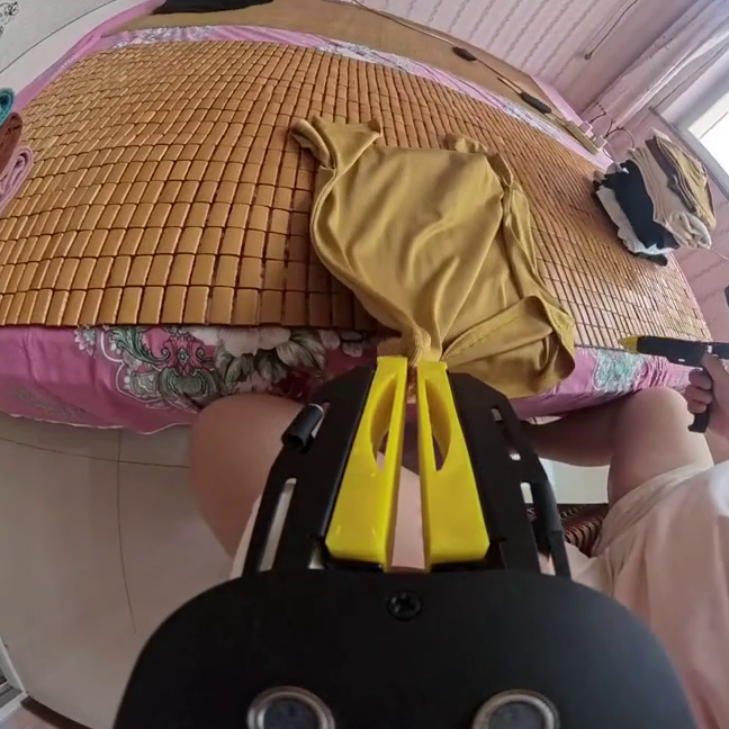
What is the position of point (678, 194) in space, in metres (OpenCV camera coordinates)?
(0.714, -0.404, 0.424)

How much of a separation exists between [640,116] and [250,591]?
259.4cm

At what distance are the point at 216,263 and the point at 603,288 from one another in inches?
26.23

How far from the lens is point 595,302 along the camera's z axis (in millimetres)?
478

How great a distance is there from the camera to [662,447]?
1.150 ft

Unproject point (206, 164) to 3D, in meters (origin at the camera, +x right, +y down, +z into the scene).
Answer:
(-0.220, -0.257, 0.348)

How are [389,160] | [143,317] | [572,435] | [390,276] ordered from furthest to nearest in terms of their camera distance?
1. [572,435]
2. [389,160]
3. [390,276]
4. [143,317]

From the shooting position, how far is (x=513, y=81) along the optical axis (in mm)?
989

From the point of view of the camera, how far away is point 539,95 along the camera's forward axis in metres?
1.037

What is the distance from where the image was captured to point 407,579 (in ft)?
0.166

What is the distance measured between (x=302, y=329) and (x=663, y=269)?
1133mm

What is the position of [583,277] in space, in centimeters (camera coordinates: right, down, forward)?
(41.3, -16.8, 49.4)

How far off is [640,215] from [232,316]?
94.5 cm

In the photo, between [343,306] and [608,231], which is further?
[608,231]

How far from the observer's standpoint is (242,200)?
1.124 ft

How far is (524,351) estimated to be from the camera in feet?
1.244

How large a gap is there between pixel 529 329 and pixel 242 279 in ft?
1.180

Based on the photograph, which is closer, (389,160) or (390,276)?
(390,276)

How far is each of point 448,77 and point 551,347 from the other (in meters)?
0.973

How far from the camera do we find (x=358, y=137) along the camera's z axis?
17.15 inches

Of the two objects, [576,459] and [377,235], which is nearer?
[377,235]

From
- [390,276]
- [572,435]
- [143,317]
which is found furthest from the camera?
[572,435]

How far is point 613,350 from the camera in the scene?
1.471 feet
